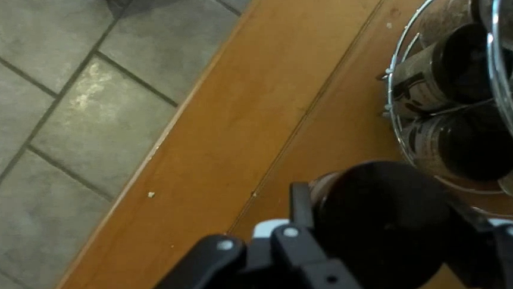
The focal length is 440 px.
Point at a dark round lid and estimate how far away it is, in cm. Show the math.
Position in the image: (387, 238)
Edge pixels: (337, 171), (437, 270)
Size in the image = sqrt((437 - 337)**2 + (270 - 171)**2) = 141 px
Physical size ~ 4.3 cm
Depth = focal length * physical size / size in the image = 440 * 4.3 / 141 = 13.4 cm
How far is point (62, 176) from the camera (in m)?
1.141
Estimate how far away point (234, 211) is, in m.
0.332
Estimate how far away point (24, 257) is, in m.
1.121
